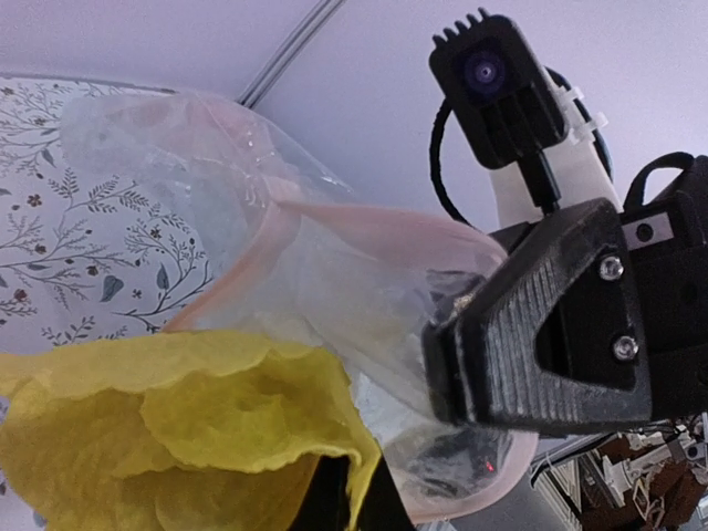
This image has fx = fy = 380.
How far apart are point (x=576, y=497) and point (x=349, y=116) in real space, point to point, in meters? Round it. Leave out the unit.
1.09
How much more remote from the camera is point (x=118, y=239) than point (x=59, y=258), in meters? Round it. Leave out the unit.
0.07
What's the camera's distance to point (x=349, y=116), in meters? Round it. Leave out the unit.
0.71
which one closer to camera, point (x=604, y=503) or point (x=524, y=408)?
point (x=524, y=408)
Is point (x=576, y=497) out past 0.41 m from the camera? Reply YES or NO.
YES
Find the distance between point (x=571, y=17) and the camera. Measure in meters. Round it. Leave out the unit.
0.49
Judging from the image, how far is point (x=604, y=503) from point (x=571, y=17), in meters? Round it. Leave out the unit.
1.42
